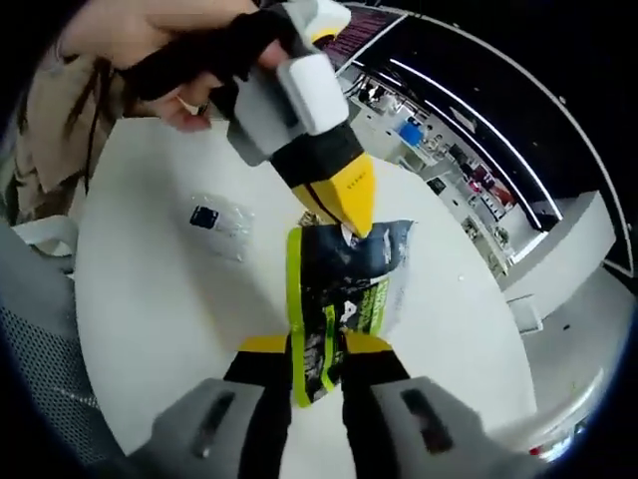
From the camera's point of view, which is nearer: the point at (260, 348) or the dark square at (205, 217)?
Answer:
the point at (260, 348)
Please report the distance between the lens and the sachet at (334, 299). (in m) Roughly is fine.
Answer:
0.11 m
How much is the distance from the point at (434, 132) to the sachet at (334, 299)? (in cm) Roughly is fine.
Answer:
614 cm
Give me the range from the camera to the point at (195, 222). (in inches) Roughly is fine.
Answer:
6 in
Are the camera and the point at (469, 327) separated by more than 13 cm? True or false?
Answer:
true
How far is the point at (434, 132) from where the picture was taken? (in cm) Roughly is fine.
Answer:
450 cm
